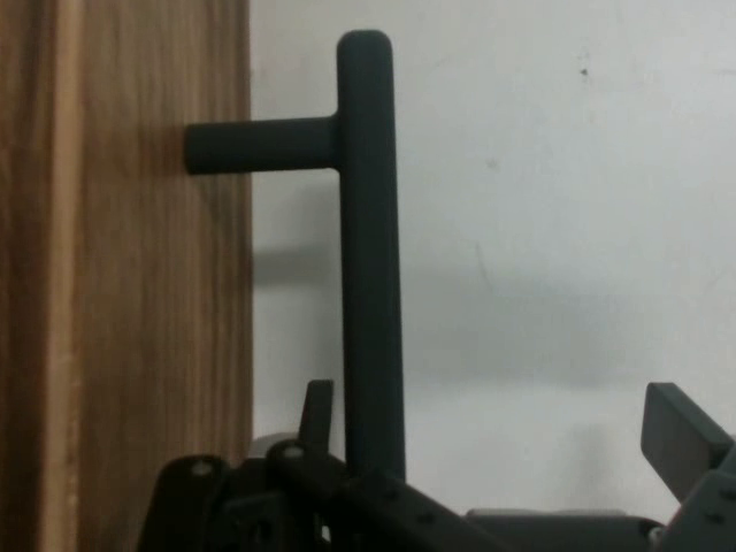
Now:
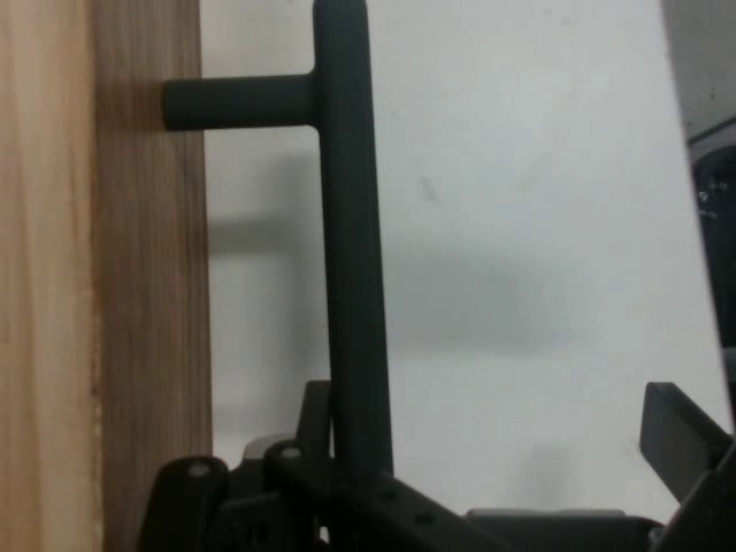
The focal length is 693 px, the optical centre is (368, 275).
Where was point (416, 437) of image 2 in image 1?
out of view
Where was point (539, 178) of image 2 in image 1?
out of view
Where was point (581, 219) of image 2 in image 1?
out of view
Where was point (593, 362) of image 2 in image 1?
out of view
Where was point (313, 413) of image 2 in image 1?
on the gripper
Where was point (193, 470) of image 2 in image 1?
on the gripper
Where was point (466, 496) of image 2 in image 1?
out of view
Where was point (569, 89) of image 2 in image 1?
out of view
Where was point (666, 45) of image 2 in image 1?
out of view
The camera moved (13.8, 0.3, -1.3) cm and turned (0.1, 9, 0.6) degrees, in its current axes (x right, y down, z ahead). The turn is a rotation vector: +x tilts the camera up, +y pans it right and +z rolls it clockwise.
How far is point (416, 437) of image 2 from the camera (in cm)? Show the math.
Match in image 1: out of view, so can't triangulate
Estimated depth ≈ 25.3 cm
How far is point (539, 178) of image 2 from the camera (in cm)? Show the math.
Match in image 1: out of view, so can't triangulate
Estimated depth ≈ 26.2 cm
